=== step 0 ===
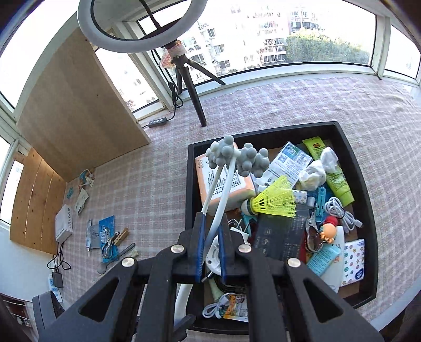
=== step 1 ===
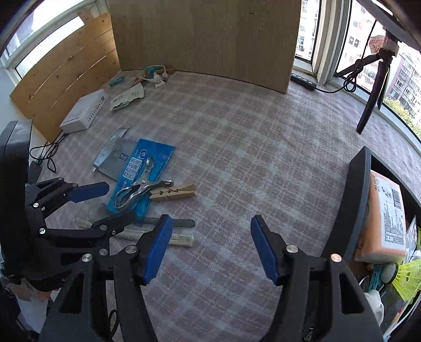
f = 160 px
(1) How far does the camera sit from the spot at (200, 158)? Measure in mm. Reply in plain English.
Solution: 219 mm, roughly.
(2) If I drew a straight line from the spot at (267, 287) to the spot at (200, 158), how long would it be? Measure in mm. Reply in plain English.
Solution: roughly 182 mm
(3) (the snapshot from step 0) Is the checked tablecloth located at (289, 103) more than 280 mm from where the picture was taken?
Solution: Yes
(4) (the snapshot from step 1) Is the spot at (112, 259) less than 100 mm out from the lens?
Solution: Yes
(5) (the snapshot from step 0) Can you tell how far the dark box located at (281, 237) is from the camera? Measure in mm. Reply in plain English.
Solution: That's 194 mm.
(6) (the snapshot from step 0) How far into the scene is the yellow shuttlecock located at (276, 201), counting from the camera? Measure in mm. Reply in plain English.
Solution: 207 mm, roughly.
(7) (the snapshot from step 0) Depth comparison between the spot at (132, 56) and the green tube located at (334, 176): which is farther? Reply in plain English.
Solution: Farther: the spot at (132, 56)
